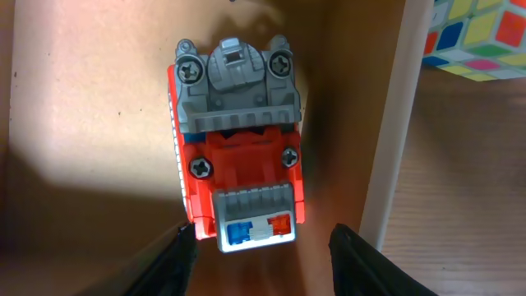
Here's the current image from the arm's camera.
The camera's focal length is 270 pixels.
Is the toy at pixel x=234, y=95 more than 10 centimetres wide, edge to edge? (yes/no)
No.
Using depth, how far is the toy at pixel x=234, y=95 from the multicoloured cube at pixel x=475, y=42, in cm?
13.7 centimetres.
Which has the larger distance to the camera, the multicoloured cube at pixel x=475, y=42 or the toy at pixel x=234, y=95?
The multicoloured cube.
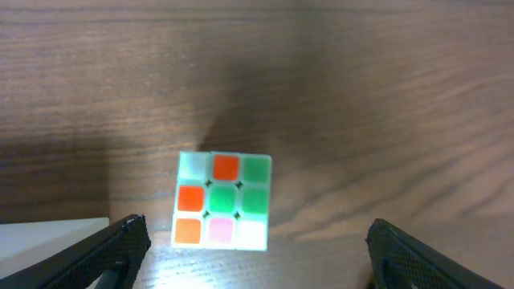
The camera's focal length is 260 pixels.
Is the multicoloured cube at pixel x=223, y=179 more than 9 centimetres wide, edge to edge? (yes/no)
No.
